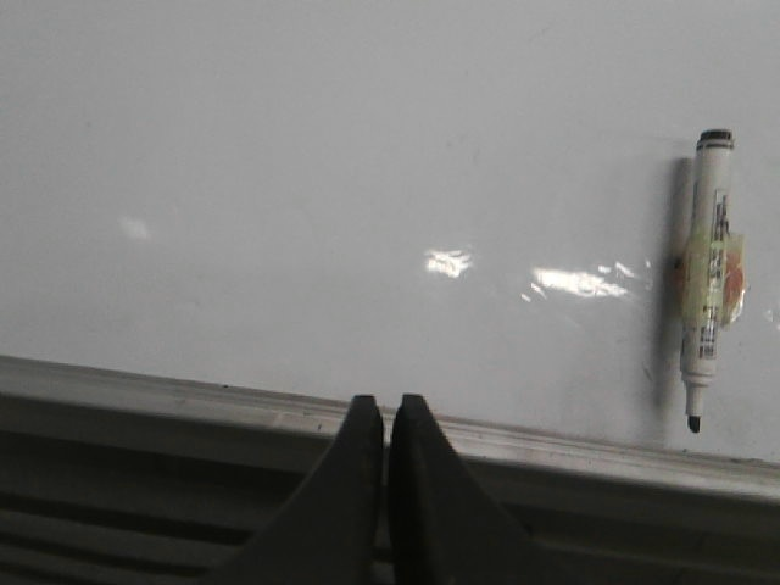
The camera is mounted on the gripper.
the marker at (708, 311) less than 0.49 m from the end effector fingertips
yep
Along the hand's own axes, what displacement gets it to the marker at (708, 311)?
right by 0.143 m; down by 0.040 m; forward by 0.145 m
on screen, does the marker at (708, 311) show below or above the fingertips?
above
